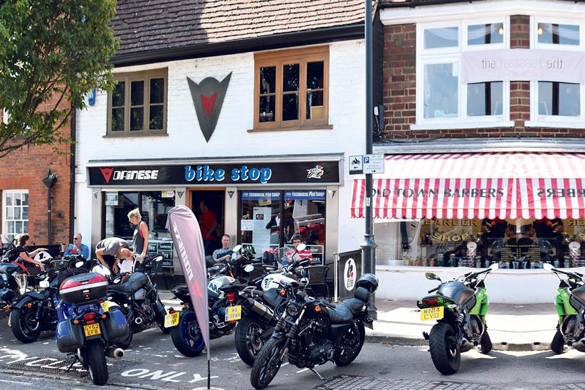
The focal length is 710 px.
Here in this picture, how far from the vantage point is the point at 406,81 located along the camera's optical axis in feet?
47.4

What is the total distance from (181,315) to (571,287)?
4.96 m

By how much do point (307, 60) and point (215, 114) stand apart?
2.46 metres

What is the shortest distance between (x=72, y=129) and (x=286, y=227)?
6407 millimetres

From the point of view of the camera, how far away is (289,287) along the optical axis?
8305 mm

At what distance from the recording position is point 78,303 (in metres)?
8.33

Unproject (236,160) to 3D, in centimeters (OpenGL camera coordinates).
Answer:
(-122, 75, -1552)

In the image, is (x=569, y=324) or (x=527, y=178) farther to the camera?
(x=527, y=178)

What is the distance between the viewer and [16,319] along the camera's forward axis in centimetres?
1043

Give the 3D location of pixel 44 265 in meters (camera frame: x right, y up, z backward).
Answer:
(-4.50, -1.28, -12.89)

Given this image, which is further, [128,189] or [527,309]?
[128,189]

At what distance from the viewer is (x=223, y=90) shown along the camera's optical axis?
15945 mm

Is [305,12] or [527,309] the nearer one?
[527,309]

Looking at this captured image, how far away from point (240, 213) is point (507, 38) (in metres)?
6.66

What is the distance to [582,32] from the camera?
543 inches

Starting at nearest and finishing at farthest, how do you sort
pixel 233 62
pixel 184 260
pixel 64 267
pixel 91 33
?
1. pixel 184 260
2. pixel 64 267
3. pixel 91 33
4. pixel 233 62

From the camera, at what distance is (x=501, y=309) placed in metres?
12.5

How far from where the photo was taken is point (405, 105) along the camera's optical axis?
14422 millimetres

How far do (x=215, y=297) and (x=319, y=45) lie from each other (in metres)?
7.01

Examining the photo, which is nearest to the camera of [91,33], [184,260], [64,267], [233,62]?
[184,260]

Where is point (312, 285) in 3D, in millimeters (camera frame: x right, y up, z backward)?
(360, -1654, -13055)

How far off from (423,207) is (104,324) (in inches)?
275

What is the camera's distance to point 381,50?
14.5m
